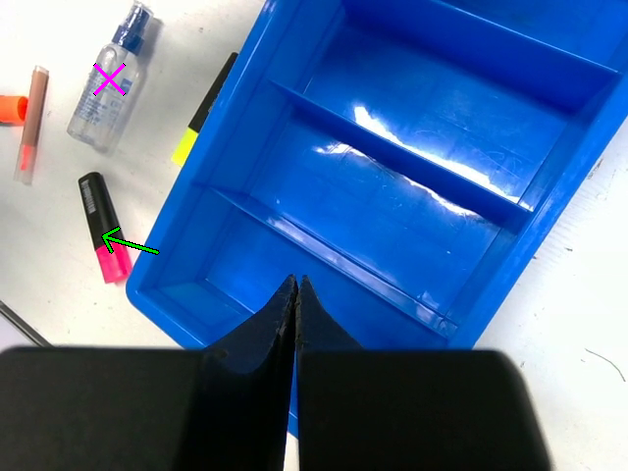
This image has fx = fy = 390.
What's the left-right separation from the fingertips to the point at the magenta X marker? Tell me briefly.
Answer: Estimate: 178 millimetres left.
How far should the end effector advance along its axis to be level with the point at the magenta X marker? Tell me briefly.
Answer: About 243 millimetres, forward only.
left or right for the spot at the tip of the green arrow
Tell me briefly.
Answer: Left, as far as I can tell.
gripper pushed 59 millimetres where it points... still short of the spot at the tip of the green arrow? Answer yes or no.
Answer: Yes.
